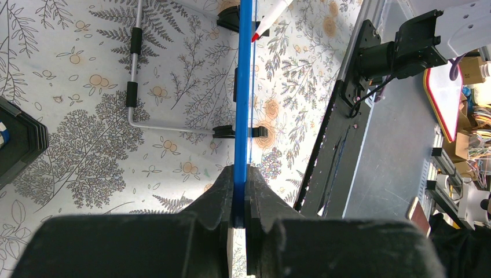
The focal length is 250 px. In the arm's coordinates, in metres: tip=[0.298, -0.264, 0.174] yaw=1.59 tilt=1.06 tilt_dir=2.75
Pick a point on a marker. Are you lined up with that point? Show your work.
Marker: pixel (273, 14)
Where the gripper would land if it went straight down: (161, 164)
Error right in the picture ≈ 0.031 m
Error up in the picture ≈ 0.113 m
Picture right, in the arm's axes = (cos(yaw), sin(yaw)) = (cos(1.59), sin(1.59)) = (-0.019, 1.000)
Picture up, in the arm's axes = (-sin(yaw), cos(yaw)) = (-1.000, -0.019)
Move = error right · picture right + error up · picture up = 0.031 · (-0.019, 1.000) + 0.113 · (-1.000, -0.019) = (-0.114, 0.029) m
Goal = tip + move = (0.298, -0.264) + (-0.114, 0.029) = (0.184, -0.235) m
Distance to move = √((-0.114)² + 0.029²) = 0.118 m
Lined up (within 0.02 m)? 0.118 ≥ 0.02, so no
